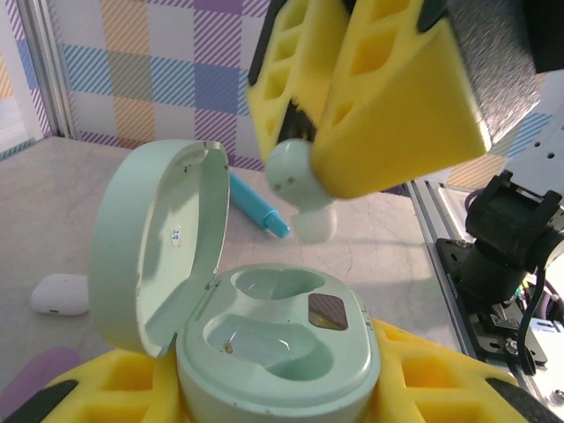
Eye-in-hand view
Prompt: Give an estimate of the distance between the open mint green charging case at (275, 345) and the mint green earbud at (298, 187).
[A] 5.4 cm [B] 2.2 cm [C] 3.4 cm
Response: C

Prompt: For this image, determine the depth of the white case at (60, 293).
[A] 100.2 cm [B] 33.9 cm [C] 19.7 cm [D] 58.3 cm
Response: B

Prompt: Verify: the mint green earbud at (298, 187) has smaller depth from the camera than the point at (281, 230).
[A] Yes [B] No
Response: A

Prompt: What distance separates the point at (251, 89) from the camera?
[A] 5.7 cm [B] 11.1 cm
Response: B

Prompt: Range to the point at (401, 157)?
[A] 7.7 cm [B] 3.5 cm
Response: A

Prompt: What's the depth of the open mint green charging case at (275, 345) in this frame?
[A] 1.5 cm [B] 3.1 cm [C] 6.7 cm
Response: C

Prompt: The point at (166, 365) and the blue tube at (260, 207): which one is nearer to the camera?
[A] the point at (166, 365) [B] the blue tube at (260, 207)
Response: A

